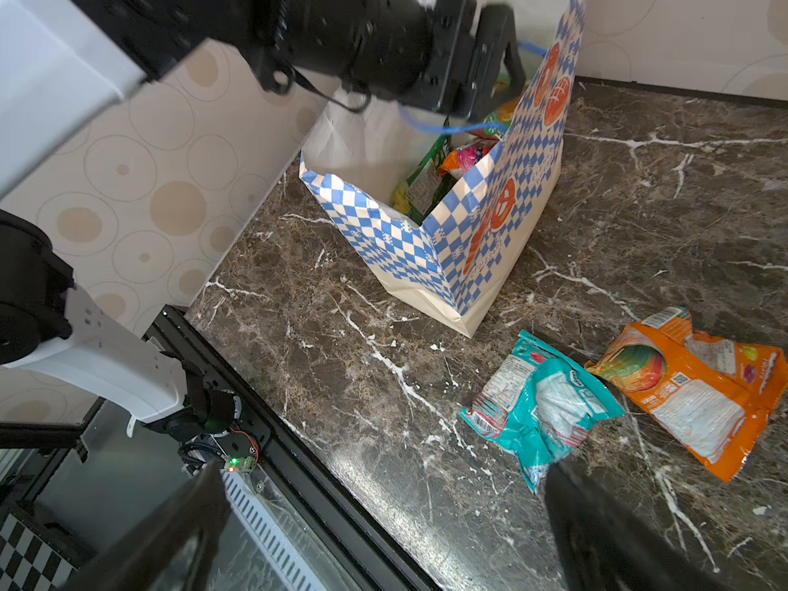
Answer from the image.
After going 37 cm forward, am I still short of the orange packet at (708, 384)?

no

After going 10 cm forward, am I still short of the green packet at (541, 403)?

yes

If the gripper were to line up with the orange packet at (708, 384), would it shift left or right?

right

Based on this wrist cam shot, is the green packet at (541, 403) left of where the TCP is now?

no

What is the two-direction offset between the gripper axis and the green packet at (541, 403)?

17.1 cm to the right; 18.0 cm down

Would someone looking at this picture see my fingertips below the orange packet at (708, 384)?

yes

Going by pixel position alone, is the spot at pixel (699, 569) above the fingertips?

no

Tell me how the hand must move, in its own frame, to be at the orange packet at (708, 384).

30.5 cm to the right; 12.6 cm down; 18.5 cm forward

